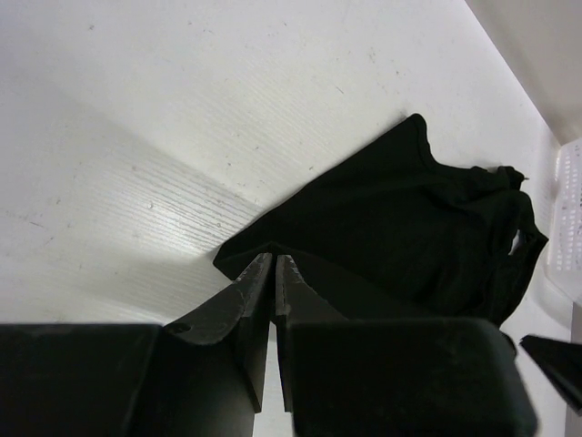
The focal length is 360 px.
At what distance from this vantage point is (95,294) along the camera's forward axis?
20.7 centimetres

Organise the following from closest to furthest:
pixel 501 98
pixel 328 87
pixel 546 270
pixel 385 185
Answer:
pixel 328 87 → pixel 385 185 → pixel 501 98 → pixel 546 270

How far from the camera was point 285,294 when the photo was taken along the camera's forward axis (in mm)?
97

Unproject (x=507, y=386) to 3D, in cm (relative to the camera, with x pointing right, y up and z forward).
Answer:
(2.0, -1.4, 3.1)

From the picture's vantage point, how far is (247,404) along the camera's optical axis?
65 millimetres

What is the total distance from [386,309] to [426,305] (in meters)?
0.08

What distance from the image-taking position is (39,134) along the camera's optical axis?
0.639 feet

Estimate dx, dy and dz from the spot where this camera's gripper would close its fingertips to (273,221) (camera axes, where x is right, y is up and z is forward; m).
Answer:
(-0.004, 0.018, 0.133)

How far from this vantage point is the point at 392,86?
0.38 metres

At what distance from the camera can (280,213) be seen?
0.29 meters

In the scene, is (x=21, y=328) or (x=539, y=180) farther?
(x=539, y=180)

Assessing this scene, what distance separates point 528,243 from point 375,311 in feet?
1.22

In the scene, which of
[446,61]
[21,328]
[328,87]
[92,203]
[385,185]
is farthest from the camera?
[446,61]

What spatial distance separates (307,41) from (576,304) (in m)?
0.77

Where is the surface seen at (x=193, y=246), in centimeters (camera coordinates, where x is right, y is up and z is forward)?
(-6.3, -1.6, 24.4)

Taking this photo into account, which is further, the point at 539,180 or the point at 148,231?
the point at 539,180

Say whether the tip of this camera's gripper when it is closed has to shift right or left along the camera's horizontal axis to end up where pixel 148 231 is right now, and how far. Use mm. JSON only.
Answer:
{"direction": "left", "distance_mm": 82}

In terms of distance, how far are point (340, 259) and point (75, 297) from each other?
0.21 metres

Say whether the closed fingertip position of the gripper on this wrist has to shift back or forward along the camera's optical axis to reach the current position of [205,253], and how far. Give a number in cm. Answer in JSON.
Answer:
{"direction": "forward", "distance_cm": 9.9}

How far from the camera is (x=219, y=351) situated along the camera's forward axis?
0.140 ft

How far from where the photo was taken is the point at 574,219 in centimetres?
61.5

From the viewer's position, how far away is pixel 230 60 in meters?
0.27

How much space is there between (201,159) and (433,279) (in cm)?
29.8

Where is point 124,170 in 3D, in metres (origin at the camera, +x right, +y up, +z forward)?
(-0.100, 0.033, 0.220)

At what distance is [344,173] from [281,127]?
77 mm

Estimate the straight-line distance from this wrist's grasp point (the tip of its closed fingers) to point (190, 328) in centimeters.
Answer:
7.8

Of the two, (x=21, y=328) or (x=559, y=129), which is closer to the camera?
(x=21, y=328)
